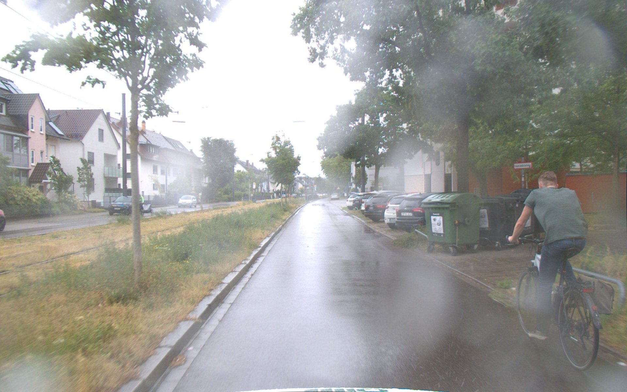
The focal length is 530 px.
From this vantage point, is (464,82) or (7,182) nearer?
(464,82)

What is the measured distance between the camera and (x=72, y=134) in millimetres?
57276

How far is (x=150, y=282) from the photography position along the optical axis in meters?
7.35

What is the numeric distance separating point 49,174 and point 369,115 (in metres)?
26.0

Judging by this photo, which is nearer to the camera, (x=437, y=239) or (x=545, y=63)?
(x=545, y=63)

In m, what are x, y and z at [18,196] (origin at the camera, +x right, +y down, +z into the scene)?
(-21.18, 0.27, 37.15)

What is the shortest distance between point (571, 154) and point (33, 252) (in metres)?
20.6

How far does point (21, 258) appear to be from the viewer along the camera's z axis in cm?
1366

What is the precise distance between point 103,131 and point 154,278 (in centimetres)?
6002

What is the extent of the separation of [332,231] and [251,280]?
12.8 meters

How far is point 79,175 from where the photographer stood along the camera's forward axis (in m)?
56.8

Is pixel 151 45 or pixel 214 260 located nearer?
pixel 151 45

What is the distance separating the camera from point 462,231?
12806 mm

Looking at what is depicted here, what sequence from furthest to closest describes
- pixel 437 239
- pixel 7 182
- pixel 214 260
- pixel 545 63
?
1. pixel 7 182
2. pixel 437 239
3. pixel 214 260
4. pixel 545 63

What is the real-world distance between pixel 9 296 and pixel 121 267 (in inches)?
83.5

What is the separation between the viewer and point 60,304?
7.36 metres

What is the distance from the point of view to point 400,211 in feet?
63.4

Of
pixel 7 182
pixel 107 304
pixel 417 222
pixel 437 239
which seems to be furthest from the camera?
pixel 7 182

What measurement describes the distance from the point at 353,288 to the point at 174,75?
4.18m

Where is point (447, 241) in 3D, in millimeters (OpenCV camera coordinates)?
(3173, 1140, 12951)

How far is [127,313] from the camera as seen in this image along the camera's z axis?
6390 mm

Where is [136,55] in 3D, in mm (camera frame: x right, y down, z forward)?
(-2611, -1882, 7582)

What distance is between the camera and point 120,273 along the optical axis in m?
7.20
